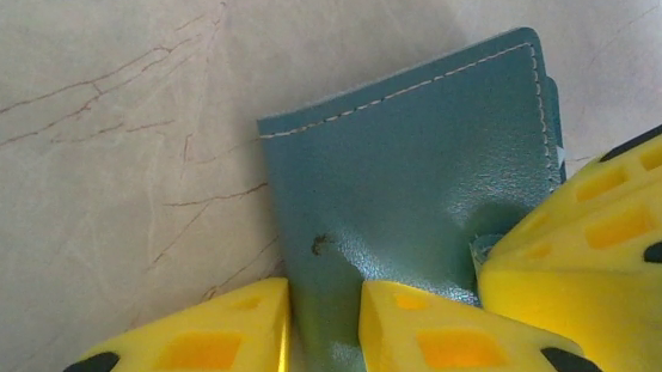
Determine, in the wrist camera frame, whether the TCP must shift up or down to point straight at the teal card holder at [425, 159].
Up
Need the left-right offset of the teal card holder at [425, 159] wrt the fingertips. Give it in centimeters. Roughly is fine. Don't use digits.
Right two centimetres
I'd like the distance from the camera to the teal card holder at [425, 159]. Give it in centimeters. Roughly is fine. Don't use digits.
Nine centimetres
